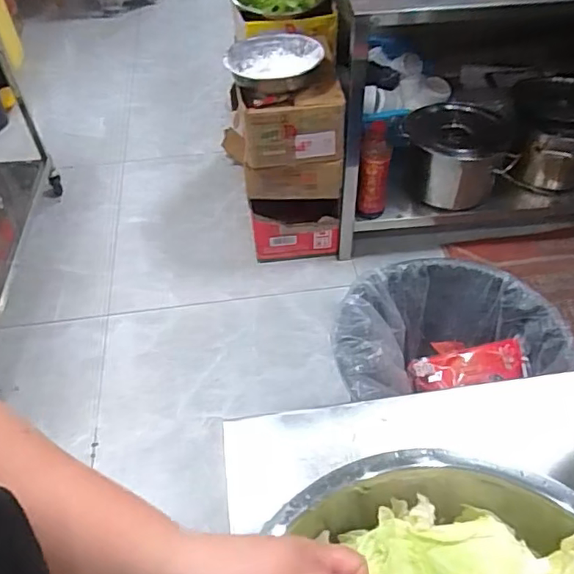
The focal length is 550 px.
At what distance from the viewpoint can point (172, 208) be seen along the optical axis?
6.568ft

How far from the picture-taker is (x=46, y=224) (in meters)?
2.01

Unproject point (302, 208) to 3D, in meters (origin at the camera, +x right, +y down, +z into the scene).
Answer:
(0.046, -0.237, 1.668)

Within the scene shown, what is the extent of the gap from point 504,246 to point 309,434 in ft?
4.84

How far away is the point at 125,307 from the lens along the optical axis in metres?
1.73

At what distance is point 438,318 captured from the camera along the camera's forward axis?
1.25 metres

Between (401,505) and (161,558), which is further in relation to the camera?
(401,505)

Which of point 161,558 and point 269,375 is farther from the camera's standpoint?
point 269,375

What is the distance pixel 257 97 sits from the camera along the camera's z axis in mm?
1445

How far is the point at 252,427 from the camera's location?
589mm

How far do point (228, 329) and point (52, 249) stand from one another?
2.426 ft

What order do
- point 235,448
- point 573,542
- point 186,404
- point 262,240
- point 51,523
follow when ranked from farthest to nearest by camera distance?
point 262,240 → point 186,404 → point 235,448 → point 573,542 → point 51,523

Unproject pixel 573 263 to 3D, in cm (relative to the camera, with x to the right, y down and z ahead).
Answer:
(92.7, -7.7, 177.7)

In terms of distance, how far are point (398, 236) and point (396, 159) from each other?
265 mm

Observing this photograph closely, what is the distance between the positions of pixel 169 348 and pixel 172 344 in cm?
1.6

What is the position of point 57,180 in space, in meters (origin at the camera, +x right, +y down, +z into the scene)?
(-0.853, -0.397, 2.043)

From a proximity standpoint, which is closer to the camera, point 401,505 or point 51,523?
point 51,523

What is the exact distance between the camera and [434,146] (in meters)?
1.62

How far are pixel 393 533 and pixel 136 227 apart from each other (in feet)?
5.62

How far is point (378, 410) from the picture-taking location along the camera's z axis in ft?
1.96

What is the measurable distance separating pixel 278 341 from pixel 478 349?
641 mm

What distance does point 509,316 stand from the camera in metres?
1.15

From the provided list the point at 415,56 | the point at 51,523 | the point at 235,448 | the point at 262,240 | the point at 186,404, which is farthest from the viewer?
the point at 415,56
